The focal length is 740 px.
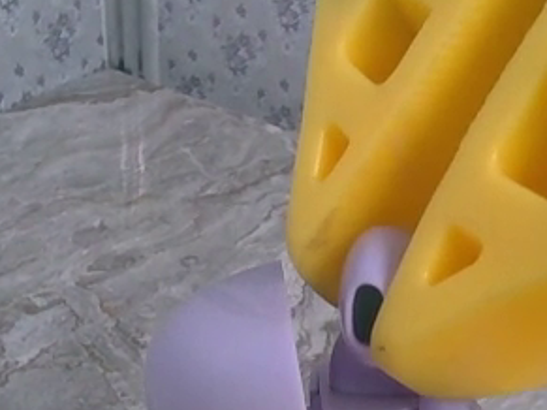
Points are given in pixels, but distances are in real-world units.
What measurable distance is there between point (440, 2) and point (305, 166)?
2.4cm

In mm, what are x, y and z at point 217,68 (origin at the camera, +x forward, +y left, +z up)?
(858, 59, 150)

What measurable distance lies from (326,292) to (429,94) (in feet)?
0.087

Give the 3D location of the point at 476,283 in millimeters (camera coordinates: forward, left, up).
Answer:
(65, -18, -7)

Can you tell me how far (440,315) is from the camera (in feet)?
0.221

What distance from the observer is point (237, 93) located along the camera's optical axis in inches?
33.74

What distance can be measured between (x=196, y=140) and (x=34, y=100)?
161 millimetres

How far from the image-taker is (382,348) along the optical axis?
73 mm

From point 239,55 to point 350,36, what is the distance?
0.761 meters

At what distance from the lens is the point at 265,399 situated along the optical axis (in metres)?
0.069

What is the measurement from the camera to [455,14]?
0.247 feet

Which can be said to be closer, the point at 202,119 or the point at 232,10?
the point at 202,119

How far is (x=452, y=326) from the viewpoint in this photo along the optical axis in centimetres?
6.7

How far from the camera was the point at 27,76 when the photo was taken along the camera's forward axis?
78.8 cm

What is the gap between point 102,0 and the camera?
2.773 ft

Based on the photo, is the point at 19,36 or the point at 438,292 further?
the point at 19,36

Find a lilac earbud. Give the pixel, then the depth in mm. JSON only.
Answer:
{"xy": [371, 290], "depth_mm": 77}

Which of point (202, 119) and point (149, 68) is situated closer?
point (202, 119)
